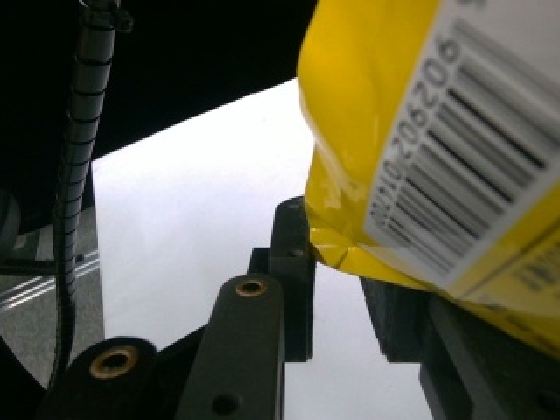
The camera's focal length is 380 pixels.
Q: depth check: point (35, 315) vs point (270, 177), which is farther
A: point (35, 315)
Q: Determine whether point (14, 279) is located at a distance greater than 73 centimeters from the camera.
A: yes
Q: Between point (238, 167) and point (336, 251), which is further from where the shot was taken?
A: point (238, 167)
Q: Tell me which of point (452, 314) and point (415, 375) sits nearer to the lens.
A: point (452, 314)
